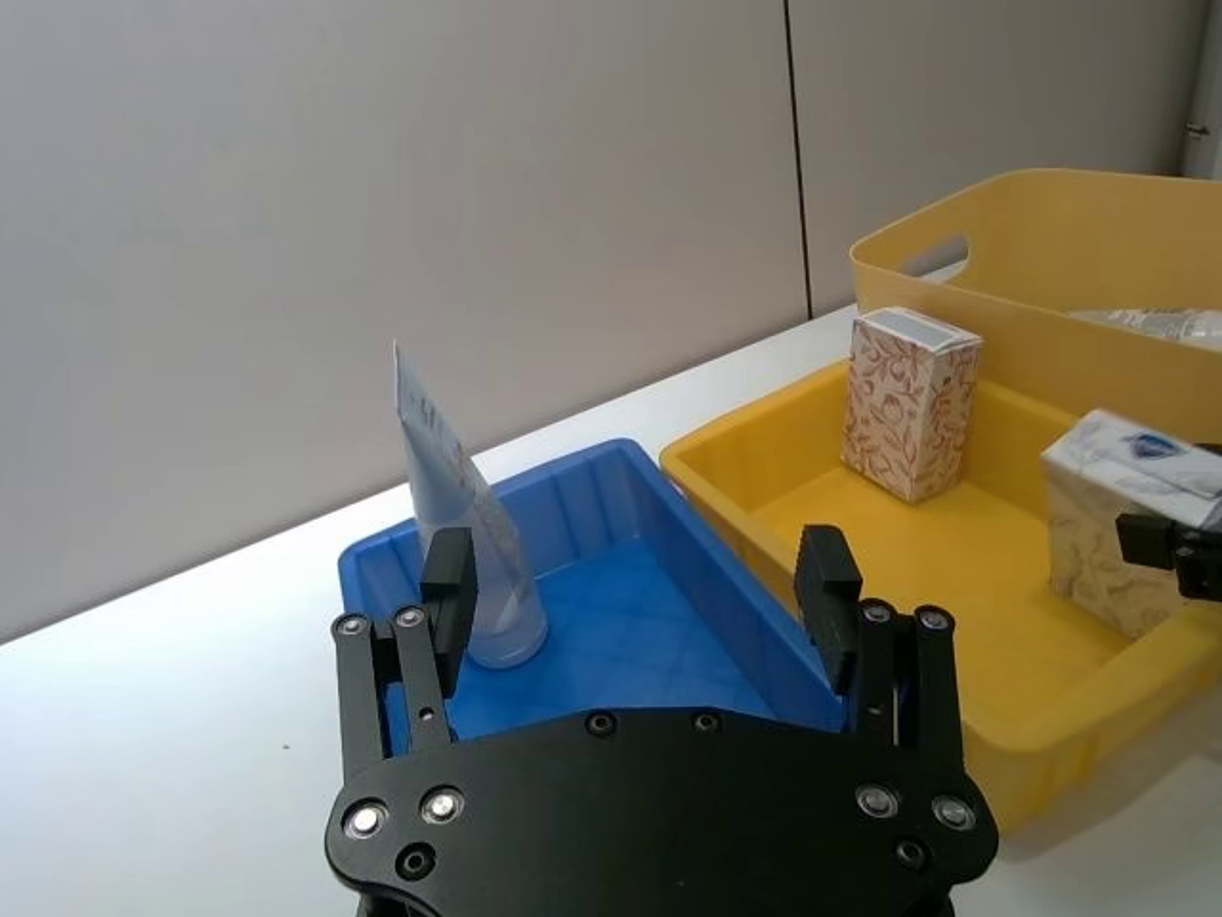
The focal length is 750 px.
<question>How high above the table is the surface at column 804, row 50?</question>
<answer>22.1 cm.</answer>
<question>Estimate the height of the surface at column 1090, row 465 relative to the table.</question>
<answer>10.0 cm.</answer>
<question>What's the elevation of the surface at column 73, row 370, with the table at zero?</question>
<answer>14.6 cm.</answer>
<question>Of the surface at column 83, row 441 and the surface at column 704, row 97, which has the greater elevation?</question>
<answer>The surface at column 704, row 97.</answer>
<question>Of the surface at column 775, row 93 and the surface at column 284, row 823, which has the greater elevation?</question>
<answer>The surface at column 775, row 93.</answer>
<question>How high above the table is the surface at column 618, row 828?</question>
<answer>20.7 cm.</answer>
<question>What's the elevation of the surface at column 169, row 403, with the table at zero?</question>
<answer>10.9 cm.</answer>
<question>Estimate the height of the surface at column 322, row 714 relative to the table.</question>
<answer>0.0 cm.</answer>
